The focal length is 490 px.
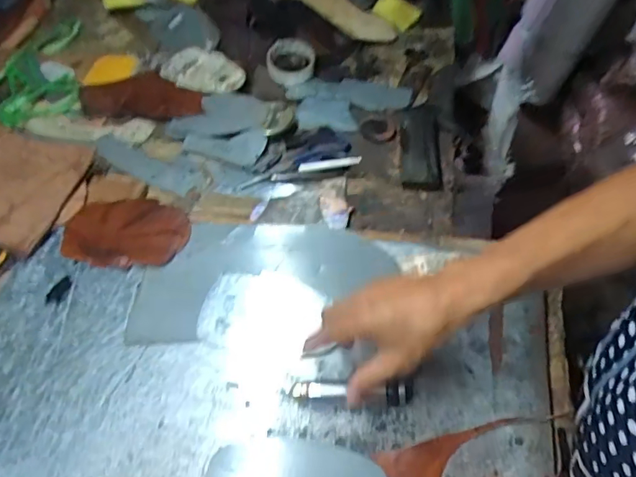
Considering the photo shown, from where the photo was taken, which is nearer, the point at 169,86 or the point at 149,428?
the point at 149,428

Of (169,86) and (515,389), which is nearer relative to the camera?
(515,389)

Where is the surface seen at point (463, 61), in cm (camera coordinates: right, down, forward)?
(31.5, -38.5, 105.3)

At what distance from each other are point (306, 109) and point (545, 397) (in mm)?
548

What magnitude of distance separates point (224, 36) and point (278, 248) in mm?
503

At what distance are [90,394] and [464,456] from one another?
0.37 m

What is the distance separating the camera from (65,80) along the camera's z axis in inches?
33.13

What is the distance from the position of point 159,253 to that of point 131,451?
0.730 ft

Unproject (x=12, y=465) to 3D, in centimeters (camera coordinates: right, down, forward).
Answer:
(-29.0, 21.5, 46.0)

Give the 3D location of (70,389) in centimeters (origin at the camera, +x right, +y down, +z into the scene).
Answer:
(-25.8, 15.7, 50.5)

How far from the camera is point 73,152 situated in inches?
26.61

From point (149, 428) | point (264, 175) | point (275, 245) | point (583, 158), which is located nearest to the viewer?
point (149, 428)

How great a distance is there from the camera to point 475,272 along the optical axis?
0.41 m

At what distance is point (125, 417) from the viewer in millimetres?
485

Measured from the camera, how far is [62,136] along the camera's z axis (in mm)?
777

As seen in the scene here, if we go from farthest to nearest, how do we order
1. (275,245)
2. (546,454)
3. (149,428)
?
(275,245) → (149,428) → (546,454)

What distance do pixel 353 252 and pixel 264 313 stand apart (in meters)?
0.13

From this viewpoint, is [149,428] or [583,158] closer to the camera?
[149,428]

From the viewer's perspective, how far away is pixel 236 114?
2.462ft

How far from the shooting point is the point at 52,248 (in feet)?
2.02

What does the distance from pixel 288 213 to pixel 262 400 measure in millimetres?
255

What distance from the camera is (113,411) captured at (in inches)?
19.27

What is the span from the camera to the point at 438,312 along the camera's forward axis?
0.40 meters
